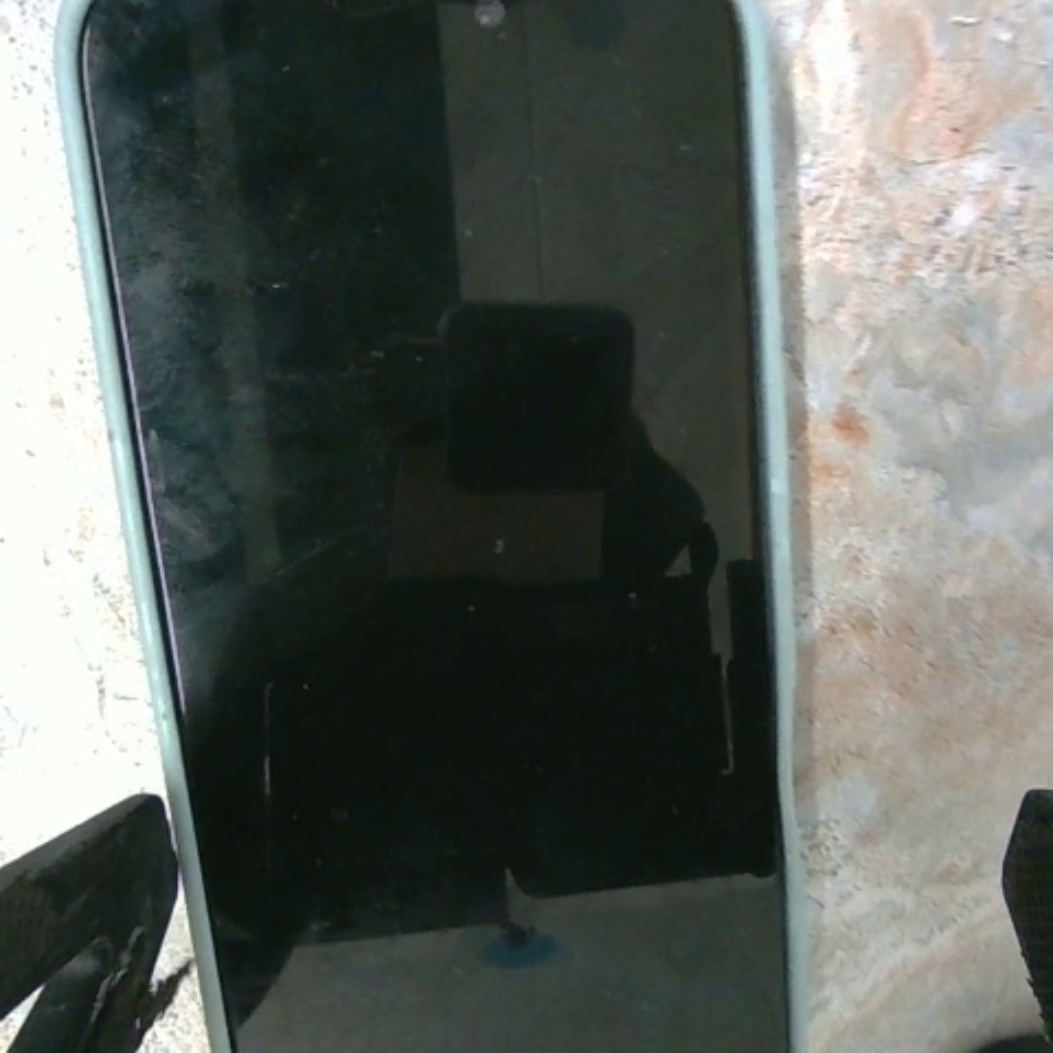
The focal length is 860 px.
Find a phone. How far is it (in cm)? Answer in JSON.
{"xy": [431, 268], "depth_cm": 10.0}
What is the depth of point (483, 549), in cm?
10.5
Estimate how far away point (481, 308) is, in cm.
10.1
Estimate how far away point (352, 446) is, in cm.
10.1
